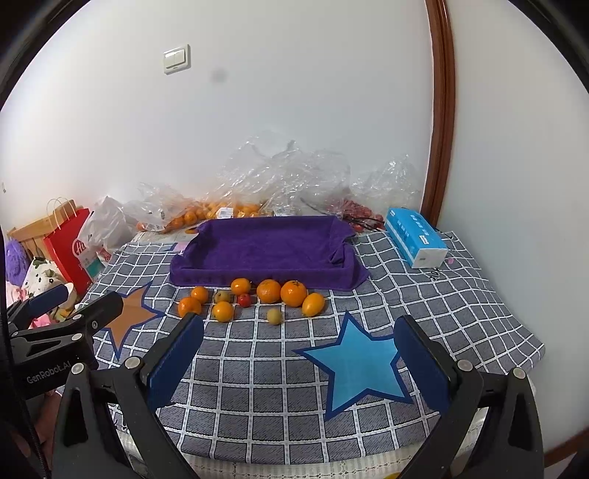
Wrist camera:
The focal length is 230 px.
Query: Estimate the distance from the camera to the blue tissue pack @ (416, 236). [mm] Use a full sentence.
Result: From the look of it, the blue tissue pack @ (416, 236) is 422 millimeters from the camera.
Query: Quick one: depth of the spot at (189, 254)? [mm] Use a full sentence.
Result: The depth of the spot at (189, 254) is 437 millimeters.
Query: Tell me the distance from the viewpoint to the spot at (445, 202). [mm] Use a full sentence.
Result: The spot at (445, 202) is at a depth of 623 millimeters.
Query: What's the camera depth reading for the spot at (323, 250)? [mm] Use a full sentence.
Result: The image puts the spot at (323, 250) at a depth of 491 millimeters.
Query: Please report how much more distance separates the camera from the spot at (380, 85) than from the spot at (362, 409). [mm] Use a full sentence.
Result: Relative to the camera, the spot at (380, 85) is deeper than the spot at (362, 409) by 273 millimeters.
